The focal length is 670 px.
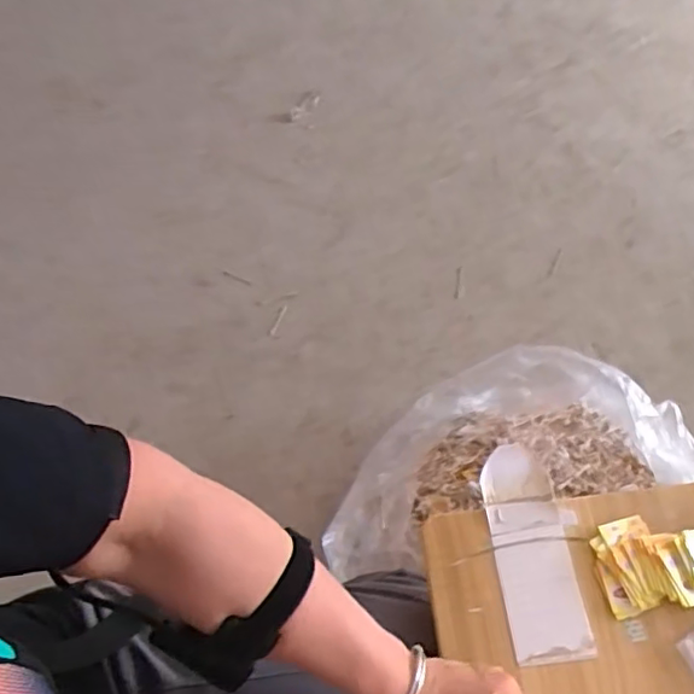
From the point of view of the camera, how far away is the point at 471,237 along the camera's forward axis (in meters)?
1.356

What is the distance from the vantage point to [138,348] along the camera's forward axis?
4.427ft

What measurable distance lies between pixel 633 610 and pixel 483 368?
513 mm

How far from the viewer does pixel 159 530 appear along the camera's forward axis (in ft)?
1.201

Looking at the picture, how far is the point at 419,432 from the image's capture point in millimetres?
991

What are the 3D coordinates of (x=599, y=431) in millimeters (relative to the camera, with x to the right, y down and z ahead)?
(380, 127, 983)

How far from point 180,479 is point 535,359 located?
0.680m

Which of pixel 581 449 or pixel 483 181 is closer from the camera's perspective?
pixel 581 449

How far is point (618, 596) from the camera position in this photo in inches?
19.87

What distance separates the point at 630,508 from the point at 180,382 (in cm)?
93.5

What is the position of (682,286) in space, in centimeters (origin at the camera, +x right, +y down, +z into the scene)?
(65.1, -11.7, 126.2)

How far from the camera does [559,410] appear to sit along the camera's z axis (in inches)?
38.22

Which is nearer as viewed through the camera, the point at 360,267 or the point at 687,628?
the point at 687,628

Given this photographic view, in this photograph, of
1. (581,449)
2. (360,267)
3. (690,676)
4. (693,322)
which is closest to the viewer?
(690,676)

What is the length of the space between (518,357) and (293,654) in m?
0.653

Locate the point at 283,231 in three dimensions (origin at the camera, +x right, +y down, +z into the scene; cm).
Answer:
(-14.1, -25.9, 152.5)

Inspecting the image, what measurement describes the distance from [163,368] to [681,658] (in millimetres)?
1047

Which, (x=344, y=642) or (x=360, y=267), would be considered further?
(x=360, y=267)

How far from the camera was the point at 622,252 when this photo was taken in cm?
132.0

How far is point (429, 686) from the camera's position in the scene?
1.340 ft

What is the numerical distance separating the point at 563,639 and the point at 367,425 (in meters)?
0.681

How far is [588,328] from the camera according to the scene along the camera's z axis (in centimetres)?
121.7

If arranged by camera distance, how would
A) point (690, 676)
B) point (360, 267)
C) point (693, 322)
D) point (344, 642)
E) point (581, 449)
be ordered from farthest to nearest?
1. point (360, 267)
2. point (693, 322)
3. point (581, 449)
4. point (690, 676)
5. point (344, 642)
